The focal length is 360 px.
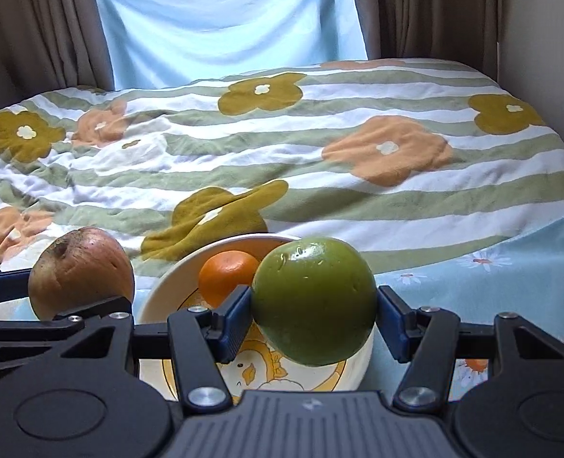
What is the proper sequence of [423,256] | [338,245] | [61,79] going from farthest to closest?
[61,79] → [423,256] → [338,245]

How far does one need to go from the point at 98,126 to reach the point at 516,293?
1.275 metres

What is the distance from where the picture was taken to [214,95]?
1083 millimetres

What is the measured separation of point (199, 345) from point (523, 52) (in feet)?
4.409

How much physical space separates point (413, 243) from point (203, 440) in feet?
1.890

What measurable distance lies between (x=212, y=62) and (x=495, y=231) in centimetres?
132.3

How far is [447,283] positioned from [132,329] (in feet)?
0.968

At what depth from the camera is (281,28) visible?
1329mm

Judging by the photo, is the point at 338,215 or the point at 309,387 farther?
the point at 338,215

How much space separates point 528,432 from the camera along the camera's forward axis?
0.134ft

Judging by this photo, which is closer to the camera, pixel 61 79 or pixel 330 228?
pixel 330 228

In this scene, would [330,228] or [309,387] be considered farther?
[330,228]

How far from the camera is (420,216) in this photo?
2.014ft

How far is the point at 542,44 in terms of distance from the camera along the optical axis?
80.0cm

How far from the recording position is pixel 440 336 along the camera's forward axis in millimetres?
81

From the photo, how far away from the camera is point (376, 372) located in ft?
0.867

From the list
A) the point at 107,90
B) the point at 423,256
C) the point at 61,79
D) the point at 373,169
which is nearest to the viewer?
the point at 423,256

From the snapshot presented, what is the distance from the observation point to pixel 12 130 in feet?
3.170

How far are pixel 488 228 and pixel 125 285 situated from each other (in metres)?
0.569

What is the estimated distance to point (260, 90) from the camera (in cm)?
104.3

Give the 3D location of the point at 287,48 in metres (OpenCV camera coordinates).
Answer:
(0.011, -0.759, 1.382)

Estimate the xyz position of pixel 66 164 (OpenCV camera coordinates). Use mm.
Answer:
(-684, -192, 974)

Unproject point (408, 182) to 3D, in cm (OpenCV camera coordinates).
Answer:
(25.1, -9.1, 68.0)
